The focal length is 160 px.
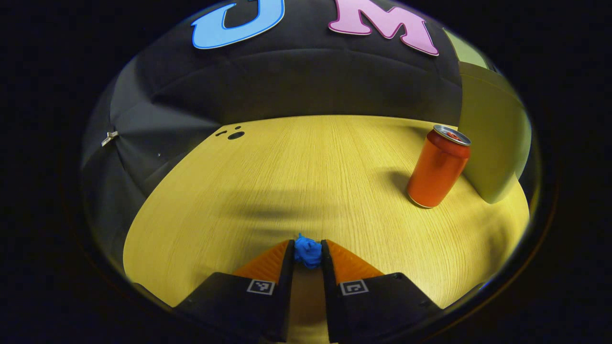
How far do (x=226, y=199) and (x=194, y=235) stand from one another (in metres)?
0.077

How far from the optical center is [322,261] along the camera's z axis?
107 millimetres

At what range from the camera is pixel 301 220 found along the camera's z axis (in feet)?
0.543

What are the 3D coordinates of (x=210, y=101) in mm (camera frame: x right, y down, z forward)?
(-304, -267, 360)

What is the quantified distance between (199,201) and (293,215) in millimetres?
153

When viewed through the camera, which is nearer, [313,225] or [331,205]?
[313,225]

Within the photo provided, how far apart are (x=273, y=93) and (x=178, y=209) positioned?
15.60 inches

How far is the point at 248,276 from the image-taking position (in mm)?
72

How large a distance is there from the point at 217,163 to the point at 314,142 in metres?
0.209

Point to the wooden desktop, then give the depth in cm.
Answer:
(306, 181), 21.7 cm

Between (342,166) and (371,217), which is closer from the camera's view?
(371,217)

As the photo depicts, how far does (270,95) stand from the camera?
1.233 ft

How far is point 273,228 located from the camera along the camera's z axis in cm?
16.0

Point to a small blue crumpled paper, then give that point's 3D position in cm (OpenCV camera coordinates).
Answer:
(307, 252), at (0.0, 7.6, 12.0)

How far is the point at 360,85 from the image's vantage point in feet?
1.109

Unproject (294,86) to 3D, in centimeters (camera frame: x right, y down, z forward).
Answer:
(-3.3, -27.7, 35.3)

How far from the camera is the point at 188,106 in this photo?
0.349 meters

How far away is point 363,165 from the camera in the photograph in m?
0.241

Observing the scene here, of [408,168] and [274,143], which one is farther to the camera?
[274,143]

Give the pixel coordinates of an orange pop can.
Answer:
(438, 167)
